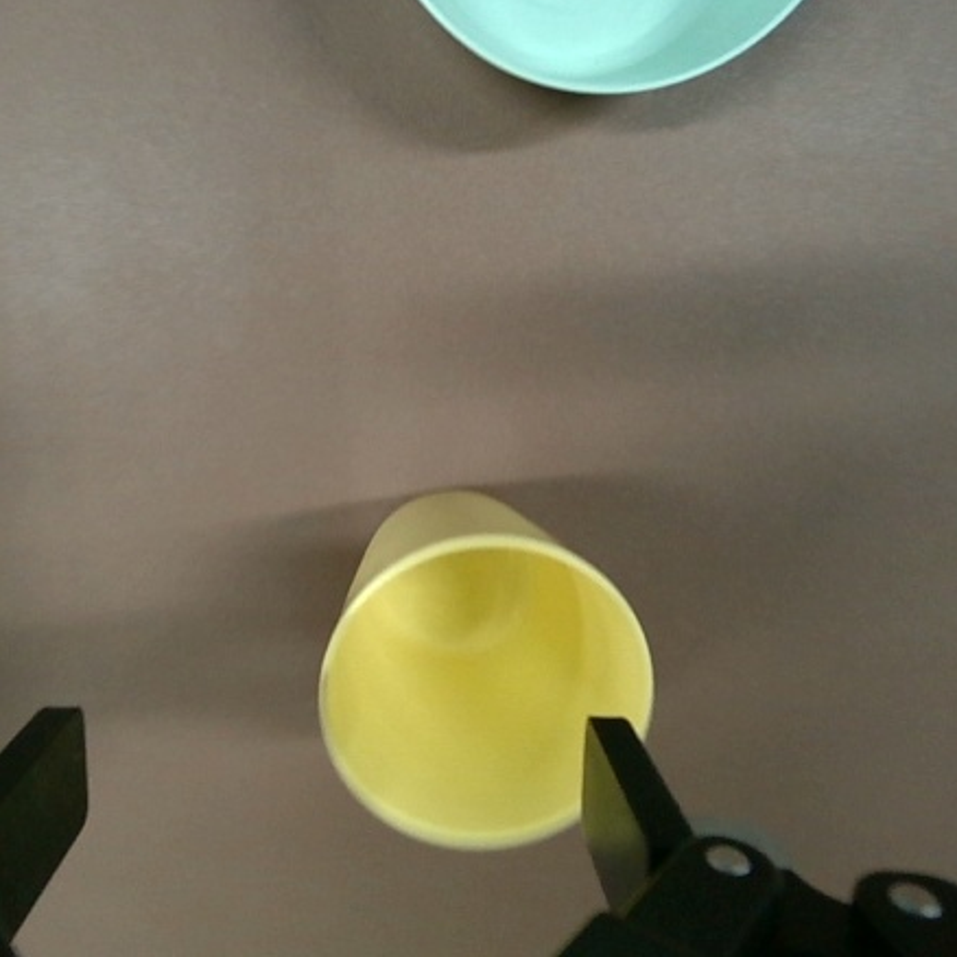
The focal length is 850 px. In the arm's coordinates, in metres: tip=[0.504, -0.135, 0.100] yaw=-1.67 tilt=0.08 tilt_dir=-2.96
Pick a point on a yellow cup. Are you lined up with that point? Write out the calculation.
Yellow cup: at (481, 641)
Spot straight below the gripper: (341, 694)
Offset right in the image: about 0.042 m
Offset up in the image: about -0.020 m, after correcting for the viewing angle (in raw pixels, the point is above the landing spot)
Image right, in the arm's axes = (cos(yaw), sin(yaw)) = (cos(-1.67), sin(-1.67)) = (-0.099, -0.995)
Image up, in the arm's axes = (-sin(yaw), cos(yaw)) = (0.995, -0.099)
Move = offset right * image right + offset up * image up = 0.042 * (-0.099, -0.995) + (-0.020) * (0.995, -0.099) = (-0.024, -0.040) m
Goal = tip + move = (0.504, -0.135) + (-0.024, -0.040) = (0.480, -0.175) m
Length of the move = sqrt((-0.024)^2 + (-0.040)^2) = 0.047 m
Lined up (within 0.02 m)? 0.047 >= 0.02, so no
